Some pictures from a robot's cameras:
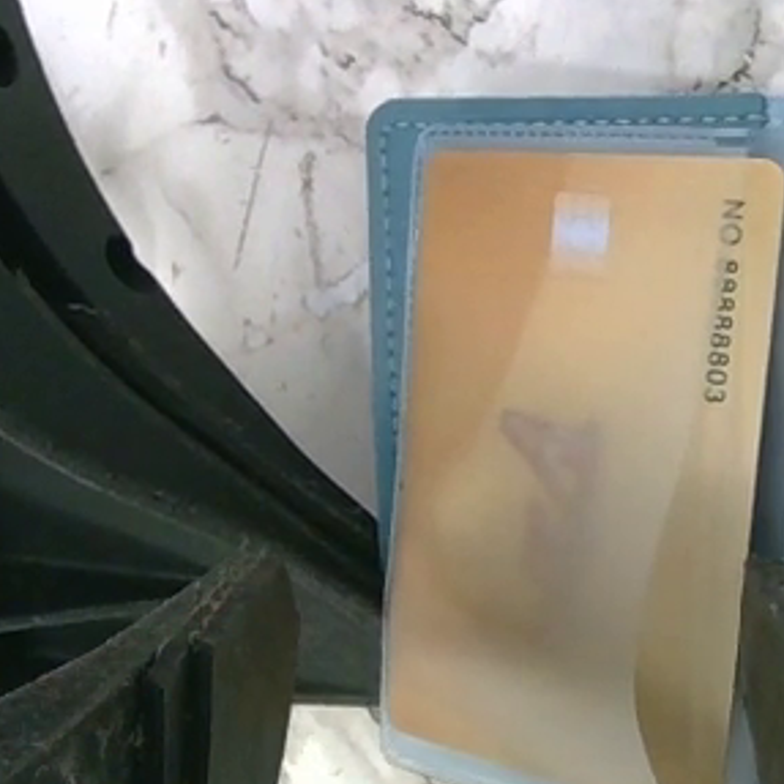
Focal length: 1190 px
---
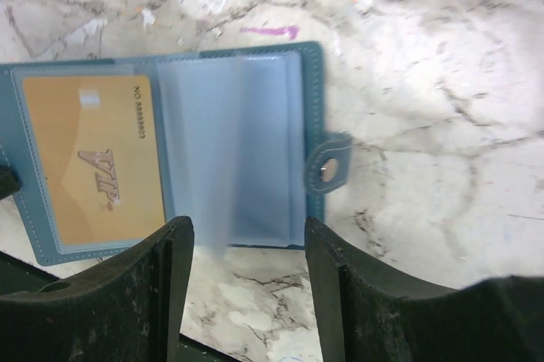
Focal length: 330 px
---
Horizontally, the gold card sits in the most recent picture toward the left.
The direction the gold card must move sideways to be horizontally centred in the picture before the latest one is left.
